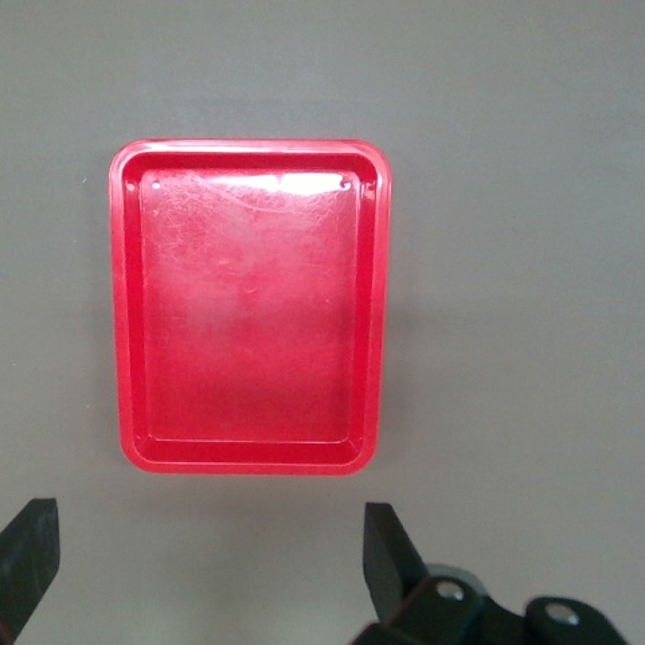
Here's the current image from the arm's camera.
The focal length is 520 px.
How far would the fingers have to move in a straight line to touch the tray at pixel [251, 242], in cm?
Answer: Around 38.4 cm, I'd say.
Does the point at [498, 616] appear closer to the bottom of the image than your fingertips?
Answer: Yes.
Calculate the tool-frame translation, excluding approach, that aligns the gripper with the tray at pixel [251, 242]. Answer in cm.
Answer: Shift 1.5 cm right and 10.0 cm up.
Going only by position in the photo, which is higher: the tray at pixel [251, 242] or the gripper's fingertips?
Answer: In the photo, the tray at pixel [251, 242] appears higher than the gripper's fingertips.
